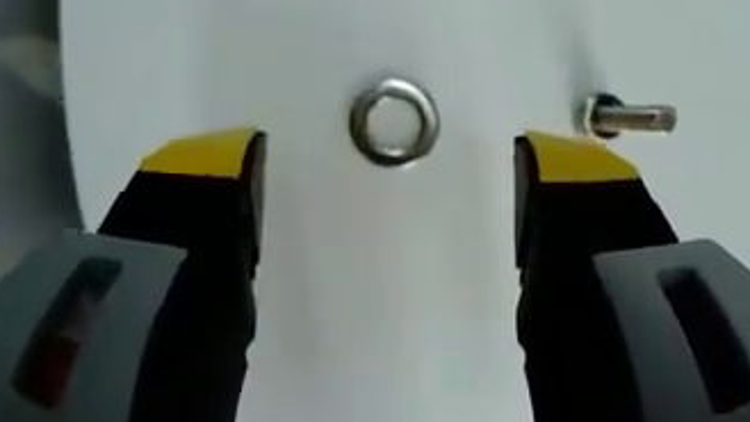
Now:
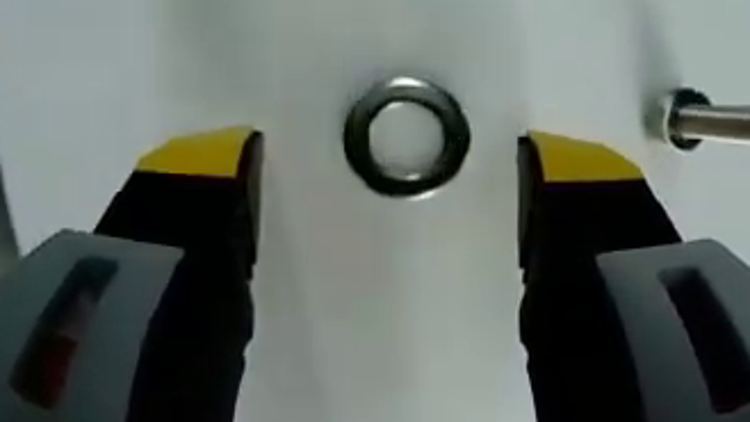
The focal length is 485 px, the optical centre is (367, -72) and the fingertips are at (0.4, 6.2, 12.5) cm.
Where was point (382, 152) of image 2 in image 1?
[375, 133]
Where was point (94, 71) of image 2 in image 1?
[148, 74]
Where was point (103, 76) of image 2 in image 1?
[155, 78]
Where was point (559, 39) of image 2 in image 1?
[508, 55]
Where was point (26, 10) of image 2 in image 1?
[94, 26]
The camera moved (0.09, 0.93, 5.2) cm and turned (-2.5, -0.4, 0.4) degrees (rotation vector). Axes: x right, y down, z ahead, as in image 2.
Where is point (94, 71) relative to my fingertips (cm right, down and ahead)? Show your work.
Match in image 1: (148, 74)
Lens distortion: too large to triangulate
Estimated depth ≈ 13.3 cm
Right of the camera ≈ -8.8 cm
Down from the camera ≈ 4.6 cm
From the fingertips = (right, down, depth) - fingertips = (-8.8, 4.6, 13.3) - (0.4, 6.2, 12.5) = (-9.2, -1.6, 0.8) cm
Would the fingertips close on that exact spot? no
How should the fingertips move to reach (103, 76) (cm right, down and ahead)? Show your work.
Match in image 1: (155, 78)
Lens distortion: too large to triangulate
Estimated depth ≈ 13.2 cm
Right of the camera ≈ -8.3 cm
Down from the camera ≈ 4.7 cm
From the fingertips = (right, down, depth) - fingertips = (-8.3, 4.7, 13.2) - (0.4, 6.2, 12.5) = (-8.7, -1.5, 0.7) cm
Would the fingertips close on that exact spot? no
